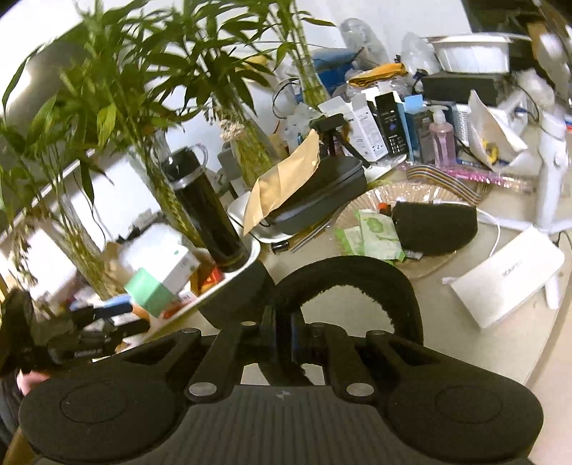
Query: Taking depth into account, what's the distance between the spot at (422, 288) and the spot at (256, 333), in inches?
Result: 11.3in
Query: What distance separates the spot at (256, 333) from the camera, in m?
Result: 0.100m
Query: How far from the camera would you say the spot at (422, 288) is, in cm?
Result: 31.3cm
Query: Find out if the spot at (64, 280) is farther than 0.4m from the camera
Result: yes
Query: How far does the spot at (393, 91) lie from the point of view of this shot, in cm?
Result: 48.5cm
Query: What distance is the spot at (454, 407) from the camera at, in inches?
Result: 1.6in
